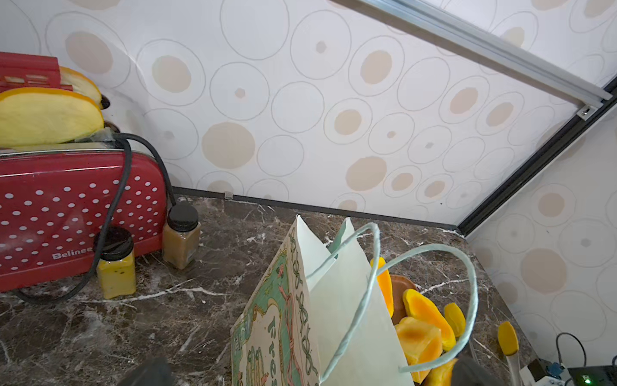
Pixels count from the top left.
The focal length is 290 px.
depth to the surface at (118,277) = 15.1 inches
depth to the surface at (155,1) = 16.4 inches
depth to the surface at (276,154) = 25.0 inches
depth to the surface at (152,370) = 3.3 inches
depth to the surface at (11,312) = 14.2 inches
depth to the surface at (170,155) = 22.9 inches
